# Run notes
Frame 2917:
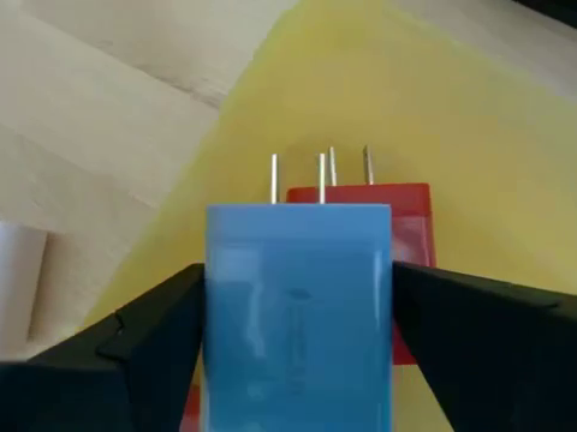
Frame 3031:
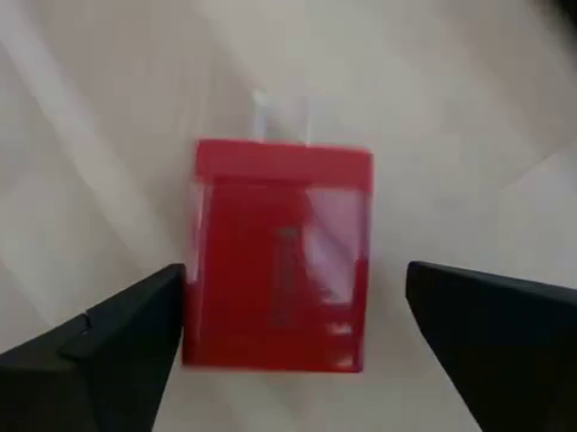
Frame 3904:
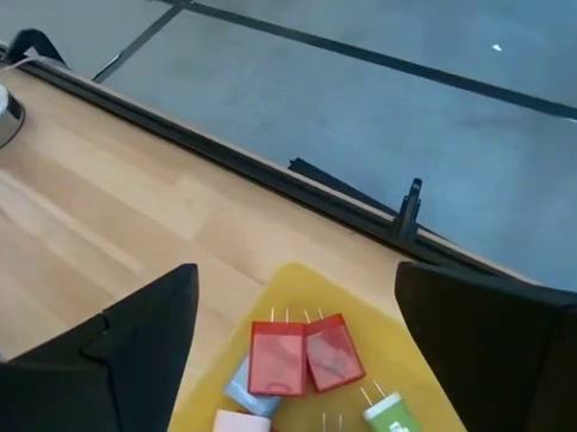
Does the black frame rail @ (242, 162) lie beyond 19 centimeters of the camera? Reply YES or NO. YES
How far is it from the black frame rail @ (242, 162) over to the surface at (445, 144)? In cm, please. 125.2 centimeters
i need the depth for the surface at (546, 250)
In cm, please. 128.0 centimeters
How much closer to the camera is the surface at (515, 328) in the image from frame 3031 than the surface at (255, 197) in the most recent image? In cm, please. 38.0 centimeters
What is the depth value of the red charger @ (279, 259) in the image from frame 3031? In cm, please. 9.2 centimeters
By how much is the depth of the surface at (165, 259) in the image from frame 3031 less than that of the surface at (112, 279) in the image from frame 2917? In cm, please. 2.8 centimeters
